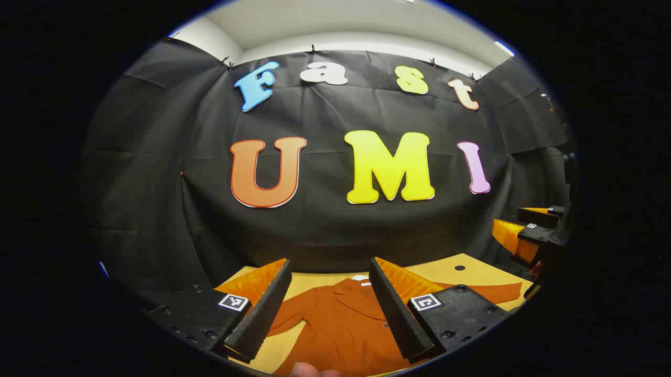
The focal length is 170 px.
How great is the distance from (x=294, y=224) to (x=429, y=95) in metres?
0.86

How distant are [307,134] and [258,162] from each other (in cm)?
21.3

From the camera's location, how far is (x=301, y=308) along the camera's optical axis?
1.135 feet

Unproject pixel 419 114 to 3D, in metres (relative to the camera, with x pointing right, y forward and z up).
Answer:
(0.352, 0.562, 0.364)

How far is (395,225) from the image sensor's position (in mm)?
534

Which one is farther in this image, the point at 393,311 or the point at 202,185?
the point at 202,185

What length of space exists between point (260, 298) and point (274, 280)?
0.087 ft

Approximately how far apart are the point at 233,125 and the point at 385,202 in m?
0.71

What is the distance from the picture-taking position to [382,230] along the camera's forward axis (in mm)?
542

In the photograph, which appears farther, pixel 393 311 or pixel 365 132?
pixel 365 132

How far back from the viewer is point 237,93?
0.59 m

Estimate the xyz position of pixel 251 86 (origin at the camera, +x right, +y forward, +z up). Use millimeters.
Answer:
(-405, 587, 589)

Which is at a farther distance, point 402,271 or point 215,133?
point 215,133

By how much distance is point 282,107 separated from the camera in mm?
586

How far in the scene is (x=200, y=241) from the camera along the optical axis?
0.53 metres

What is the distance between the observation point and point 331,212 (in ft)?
1.79

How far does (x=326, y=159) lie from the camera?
56.1cm

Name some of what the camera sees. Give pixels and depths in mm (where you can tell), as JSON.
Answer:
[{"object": "wooden table", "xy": [440, 269], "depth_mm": 502}, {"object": "rust-orange garment", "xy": [341, 324]}]
